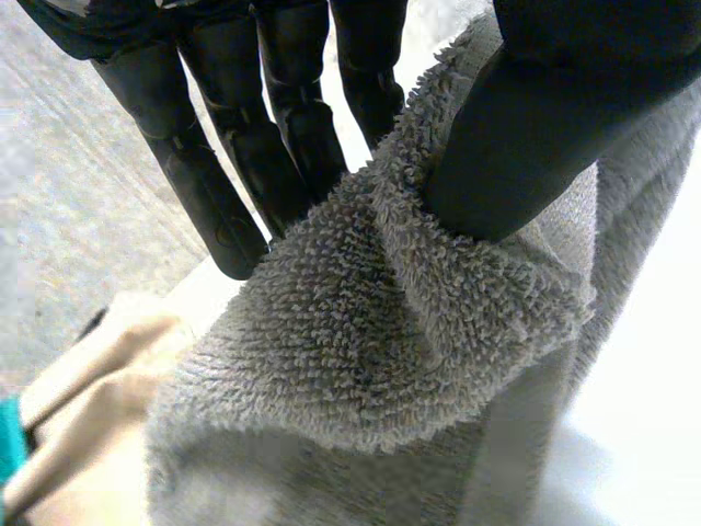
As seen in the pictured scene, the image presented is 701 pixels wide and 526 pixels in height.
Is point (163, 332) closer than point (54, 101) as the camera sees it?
Yes

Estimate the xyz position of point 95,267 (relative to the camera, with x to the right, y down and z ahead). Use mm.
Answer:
(-357, 2, 596)

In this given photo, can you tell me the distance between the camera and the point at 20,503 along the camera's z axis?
0.828 ft

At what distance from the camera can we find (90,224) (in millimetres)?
587

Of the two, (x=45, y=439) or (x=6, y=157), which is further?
(x=6, y=157)

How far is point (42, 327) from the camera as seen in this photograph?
22.39 inches

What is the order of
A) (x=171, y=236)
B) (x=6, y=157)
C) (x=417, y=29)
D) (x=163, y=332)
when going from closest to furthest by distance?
1. (x=163, y=332)
2. (x=6, y=157)
3. (x=171, y=236)
4. (x=417, y=29)

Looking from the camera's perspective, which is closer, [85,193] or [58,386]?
[58,386]

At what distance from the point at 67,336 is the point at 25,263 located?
0.11 meters

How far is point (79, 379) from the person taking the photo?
0.33m

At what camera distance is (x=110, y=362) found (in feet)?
1.14

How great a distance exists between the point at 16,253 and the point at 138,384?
0.38m

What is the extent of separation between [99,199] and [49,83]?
0.505ft

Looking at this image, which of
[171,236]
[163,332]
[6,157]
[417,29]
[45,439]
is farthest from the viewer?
[417,29]

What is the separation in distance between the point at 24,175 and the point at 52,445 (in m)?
0.41

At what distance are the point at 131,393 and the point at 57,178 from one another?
0.41 metres

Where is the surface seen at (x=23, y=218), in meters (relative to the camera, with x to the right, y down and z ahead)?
(-0.421, -0.062, 0.546)

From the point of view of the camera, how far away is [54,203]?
562 millimetres

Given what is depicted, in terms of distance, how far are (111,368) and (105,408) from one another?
0.194 feet

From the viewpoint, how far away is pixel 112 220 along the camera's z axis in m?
0.60

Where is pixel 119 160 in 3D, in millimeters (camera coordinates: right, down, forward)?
(-325, -149, 599)

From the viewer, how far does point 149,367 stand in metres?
0.32

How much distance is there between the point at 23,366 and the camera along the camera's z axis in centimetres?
56.2
